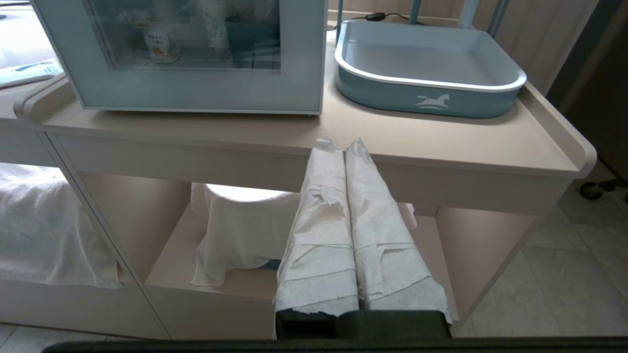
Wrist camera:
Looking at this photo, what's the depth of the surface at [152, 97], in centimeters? Roughly 49 centimeters from the viewpoint.
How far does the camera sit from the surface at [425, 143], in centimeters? 49 centimeters.
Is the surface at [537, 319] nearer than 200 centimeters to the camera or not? Yes.
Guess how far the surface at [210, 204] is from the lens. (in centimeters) Close to 79 centimeters.
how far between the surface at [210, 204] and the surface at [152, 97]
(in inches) They're about 14 inches apart.
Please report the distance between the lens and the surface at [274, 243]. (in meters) Approximately 0.79 meters.
